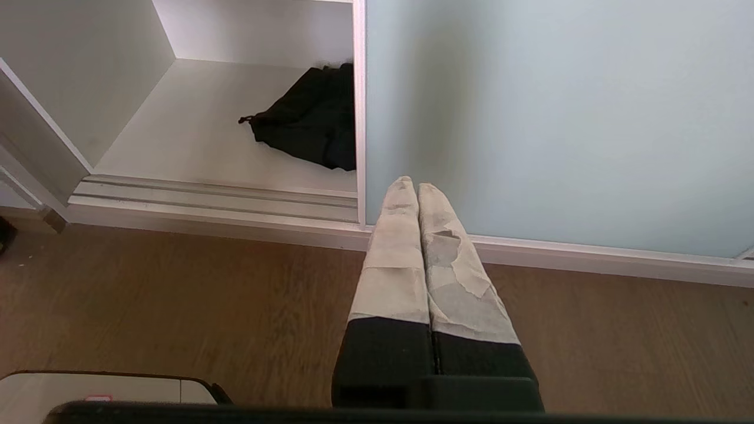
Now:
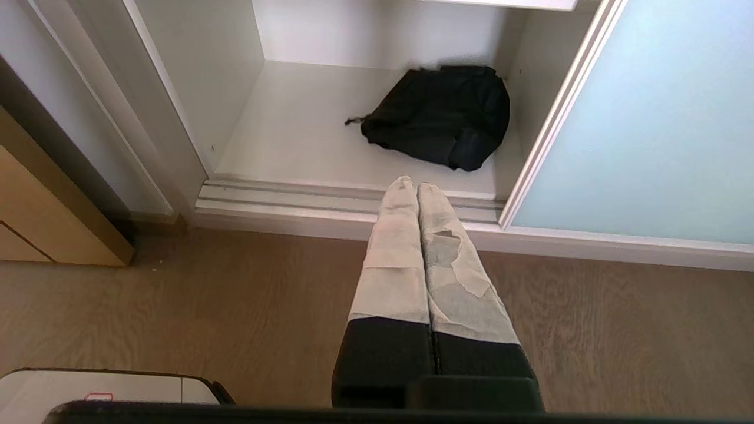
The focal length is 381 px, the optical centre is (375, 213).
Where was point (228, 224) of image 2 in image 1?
[106, 221]
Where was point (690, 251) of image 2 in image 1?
[566, 255]
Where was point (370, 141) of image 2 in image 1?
[257, 140]
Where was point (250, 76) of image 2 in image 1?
[150, 73]
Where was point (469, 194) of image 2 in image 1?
[346, 193]
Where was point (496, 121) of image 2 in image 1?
hidden
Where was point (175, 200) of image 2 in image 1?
[44, 195]
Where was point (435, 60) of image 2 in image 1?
[343, 59]
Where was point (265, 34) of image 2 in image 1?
[170, 30]
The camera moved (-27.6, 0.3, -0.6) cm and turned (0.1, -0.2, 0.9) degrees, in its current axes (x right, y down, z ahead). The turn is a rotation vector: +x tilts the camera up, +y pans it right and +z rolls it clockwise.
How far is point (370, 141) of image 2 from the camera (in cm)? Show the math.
In image 1: (257, 140)
Lens distortion: small
Corrected for the turn = (257, 140) rotated by (-0.1, 0.2, -0.9) degrees = (257, 143)
Shift in x = 257 − 370 = -113 px
Pixels from centre = 257 − 375 = -118 px
Depth = (focal length × move right − pixels from centre × move ahead) ÷ shift = (381 × (-27.6) − (-118) × (-0.6)) ÷ (-113) = (-10515.6 − 70.8) ÷ (-113) = -10586.4 ÷ (-113) = 93.7 cm
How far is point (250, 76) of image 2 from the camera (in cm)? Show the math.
In image 1: (150, 73)
Lens distortion: small
Corrected for the turn = (150, 73) rotated by (-0.1, 0.2, -0.9) degrees = (150, 78)
Shift in x = 150 − 250 = -100 px
Pixels from centre = 150 − 375 = -225 px
Depth = (focal length × move right − pixels from centre × move ahead) ÷ shift = (381 × (-27.6) − (-225) × (-0.6)) ÷ (-100) = (-10515.6 − 135) ÷ (-100) = -10650.6 ÷ (-100) = 106.5 cm
